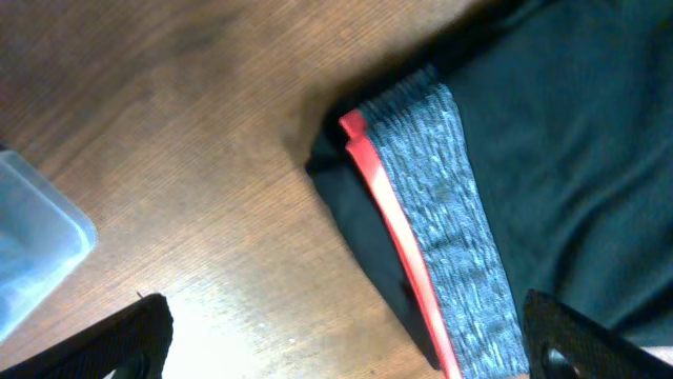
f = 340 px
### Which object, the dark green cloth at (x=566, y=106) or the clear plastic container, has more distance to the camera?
the clear plastic container

